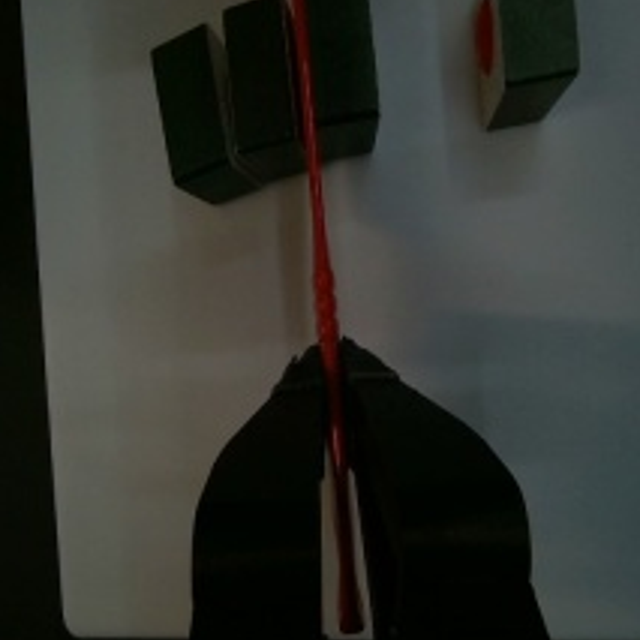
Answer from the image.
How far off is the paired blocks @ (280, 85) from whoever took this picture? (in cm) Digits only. 14.7
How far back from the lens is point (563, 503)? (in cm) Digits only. 16.6
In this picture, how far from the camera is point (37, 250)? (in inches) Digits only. 7.9
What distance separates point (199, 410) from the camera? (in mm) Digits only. 189
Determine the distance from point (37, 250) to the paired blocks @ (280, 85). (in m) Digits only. 0.126
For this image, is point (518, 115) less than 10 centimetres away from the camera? no
